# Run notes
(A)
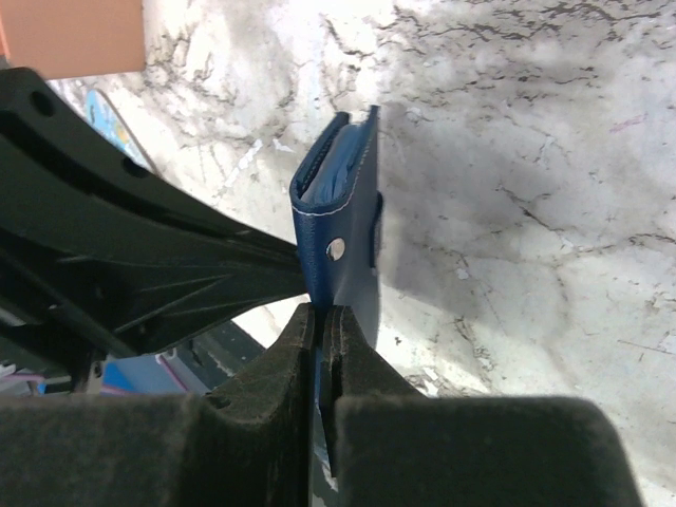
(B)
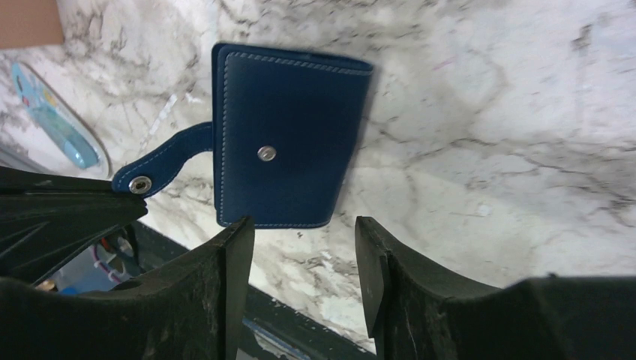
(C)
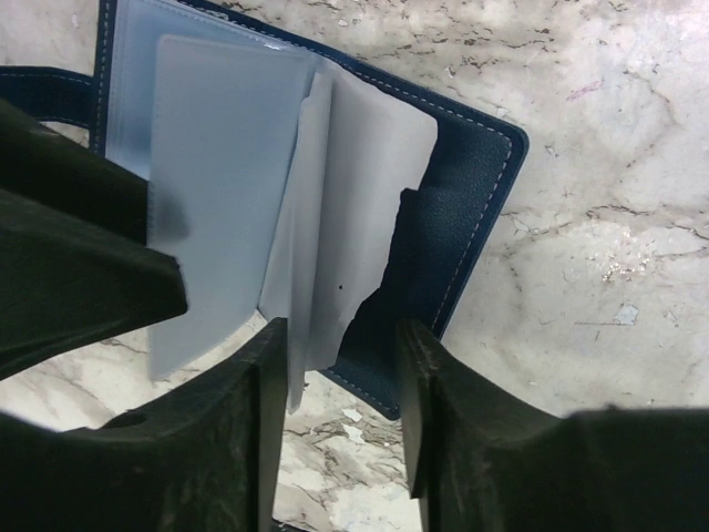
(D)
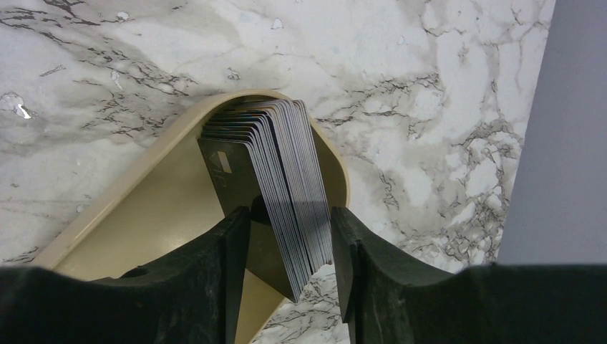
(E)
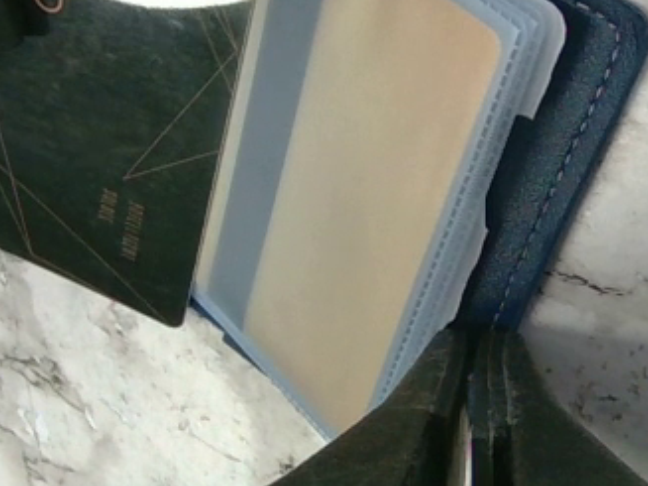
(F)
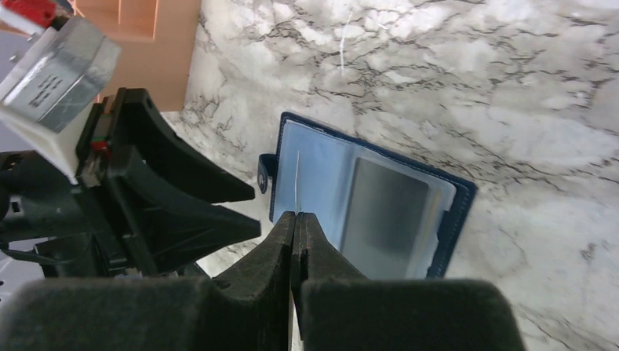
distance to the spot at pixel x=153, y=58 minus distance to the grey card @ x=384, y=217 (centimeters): 11.3
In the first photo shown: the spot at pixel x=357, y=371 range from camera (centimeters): 8.9
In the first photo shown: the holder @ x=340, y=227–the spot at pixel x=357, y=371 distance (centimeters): 5.3
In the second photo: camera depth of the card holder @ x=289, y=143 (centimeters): 16.7
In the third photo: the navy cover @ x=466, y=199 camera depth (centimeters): 15.0
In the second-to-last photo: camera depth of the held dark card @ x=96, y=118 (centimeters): 18.0
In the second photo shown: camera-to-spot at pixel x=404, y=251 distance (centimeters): 9.9
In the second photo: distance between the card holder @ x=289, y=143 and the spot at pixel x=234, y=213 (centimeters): 5.1
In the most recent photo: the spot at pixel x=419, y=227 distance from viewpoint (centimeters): 20.7
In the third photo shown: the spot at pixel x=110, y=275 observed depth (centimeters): 9.9
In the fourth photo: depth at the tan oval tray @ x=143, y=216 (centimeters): 16.3
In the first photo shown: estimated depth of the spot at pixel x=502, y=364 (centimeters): 21.0
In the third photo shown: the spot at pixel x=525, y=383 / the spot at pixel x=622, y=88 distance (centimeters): 10.8
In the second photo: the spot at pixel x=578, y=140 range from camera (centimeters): 13.5
